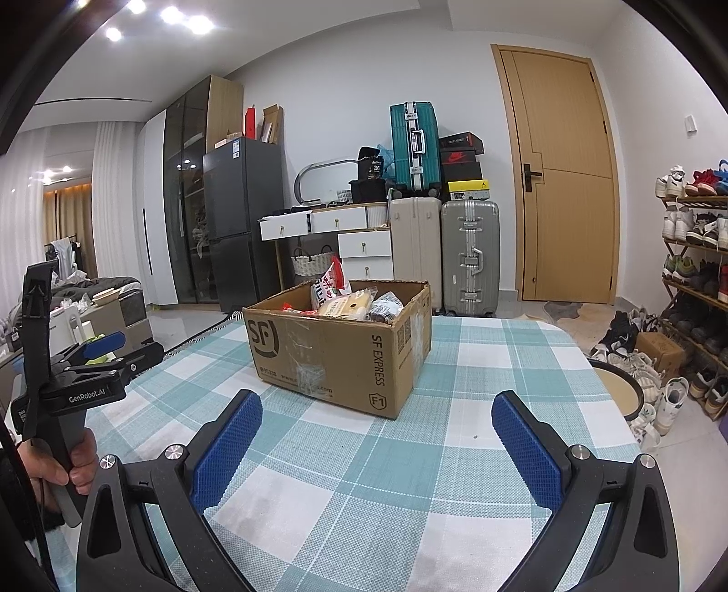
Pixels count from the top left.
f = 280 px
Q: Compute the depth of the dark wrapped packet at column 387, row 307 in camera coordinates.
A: 12.0 in
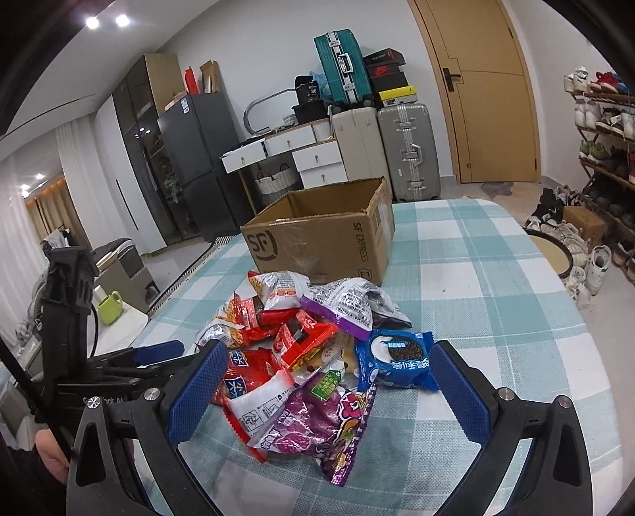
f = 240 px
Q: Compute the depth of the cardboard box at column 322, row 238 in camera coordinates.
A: 11.7 in
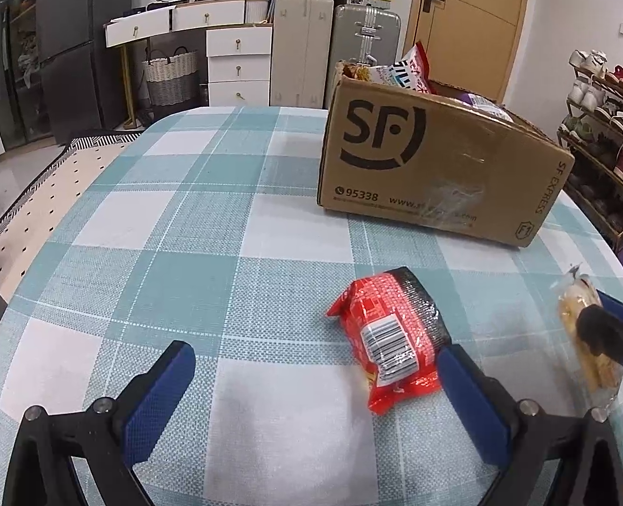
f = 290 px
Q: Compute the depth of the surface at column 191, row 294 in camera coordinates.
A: 5.9 in
